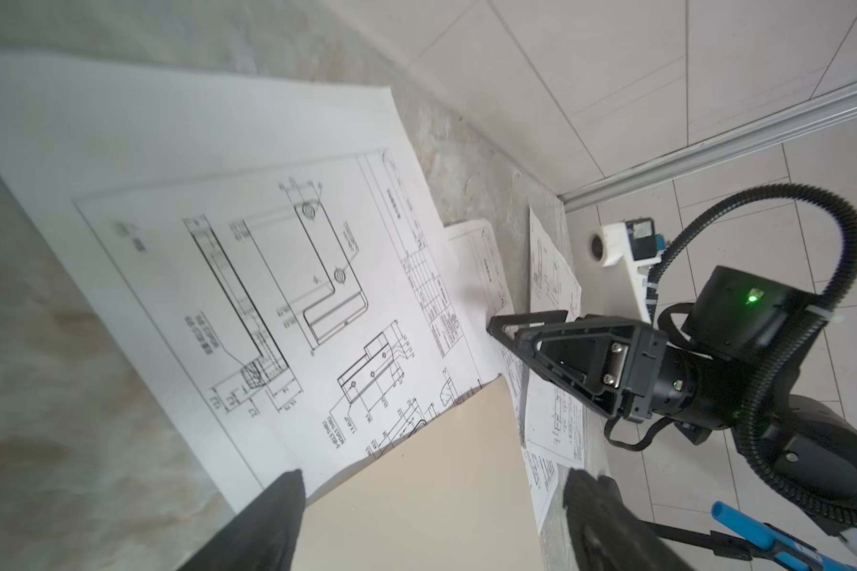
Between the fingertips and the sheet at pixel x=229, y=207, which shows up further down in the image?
the fingertips

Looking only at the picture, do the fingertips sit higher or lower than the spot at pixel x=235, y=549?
higher

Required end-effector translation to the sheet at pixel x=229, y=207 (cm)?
left: 8.5cm, up: 6.1cm, forward: 7.6cm

